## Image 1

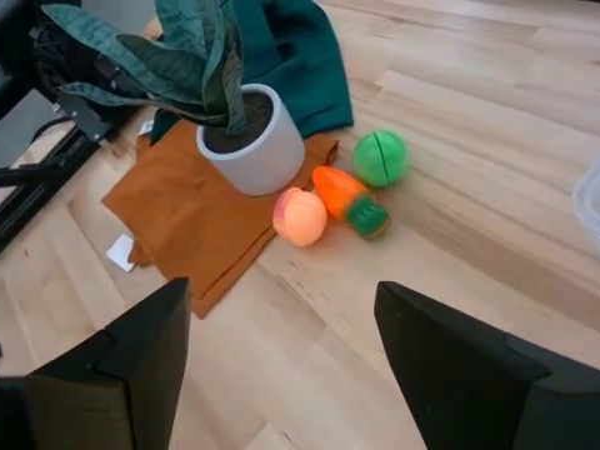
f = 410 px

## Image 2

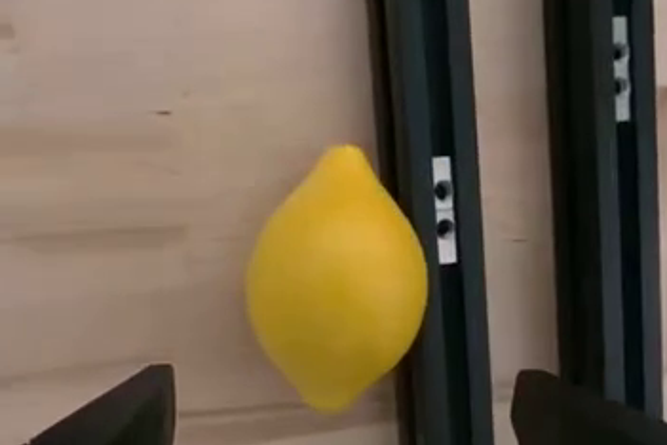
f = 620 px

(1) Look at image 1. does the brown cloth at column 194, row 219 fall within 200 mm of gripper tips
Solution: no
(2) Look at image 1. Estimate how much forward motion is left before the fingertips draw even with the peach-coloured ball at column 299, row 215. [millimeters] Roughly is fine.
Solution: 248
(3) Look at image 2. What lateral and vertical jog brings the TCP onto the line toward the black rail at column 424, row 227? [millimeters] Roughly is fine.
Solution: right 27 and up 14
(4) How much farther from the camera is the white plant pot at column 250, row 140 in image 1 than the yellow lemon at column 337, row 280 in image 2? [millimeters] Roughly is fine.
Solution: 254
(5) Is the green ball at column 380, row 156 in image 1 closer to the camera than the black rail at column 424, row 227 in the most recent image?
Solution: no
